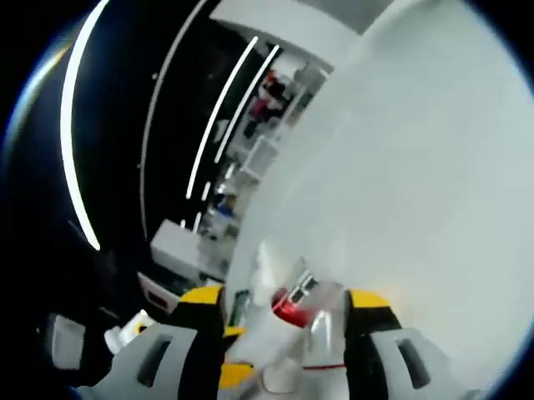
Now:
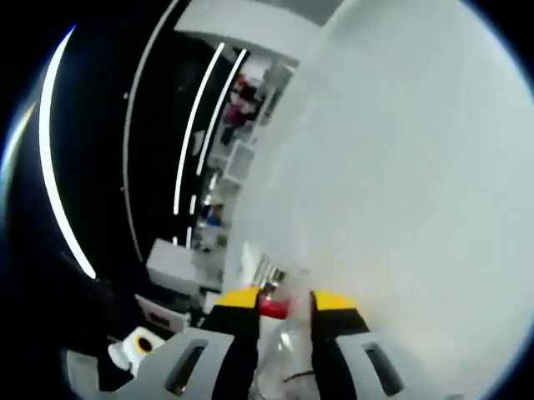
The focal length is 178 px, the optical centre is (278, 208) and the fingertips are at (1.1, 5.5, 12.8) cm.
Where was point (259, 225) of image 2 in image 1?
[275, 222]
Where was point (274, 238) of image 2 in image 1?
[289, 237]
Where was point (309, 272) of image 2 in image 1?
[326, 271]
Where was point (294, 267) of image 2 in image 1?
[312, 266]
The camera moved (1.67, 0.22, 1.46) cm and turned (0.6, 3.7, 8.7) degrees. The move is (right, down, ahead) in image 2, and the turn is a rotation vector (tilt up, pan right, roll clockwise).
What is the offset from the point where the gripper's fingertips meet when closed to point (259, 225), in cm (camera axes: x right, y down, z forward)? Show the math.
Match in image 1: (275, 222)
Lens distortion: small
Without the rotation = (275, 222) rotated by (-0.6, -3.7, -8.7) degrees = (266, 225)
Disparity in x = 266 - 259 = 7 px, too small to triangulate
Estimated depth ≈ 34.2 cm
Right of the camera = (x - centre x) · depth / focal length = (259 - 278) · 34.2 / 178 = -3.7 cm
Down from the camera = (y - centre y) · depth / focal length = (225 - 208) · 34.2 / 178 = 3.3 cm
Offset = (right, down, depth) - fingertips = (-3.7, 3.3, 34.2) - (1.1, 5.5, 12.8) = (-4.8, -2.2, 21.4) cm
If I closed now, would that point be between the fingertips? no
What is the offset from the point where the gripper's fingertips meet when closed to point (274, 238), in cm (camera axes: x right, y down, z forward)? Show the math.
Match in image 1: (289, 237)
Lens distortion: too large to triangulate
Estimated depth ≈ 24.1 cm
Right of the camera = (x - centre x) · depth / focal length = (274 - 278) · 24.1 / 178 = -0.5 cm
Down from the camera = (y - centre y) · depth / focal length = (238 - 208) · 24.1 / 178 = 4.1 cm
Offset = (right, down, depth) - fingertips = (-0.5, 4.1, 24.1) - (1.1, 5.5, 12.8) = (-1.6, -1.4, 11.3) cm
If I closed now, would that point be between the fingertips? no
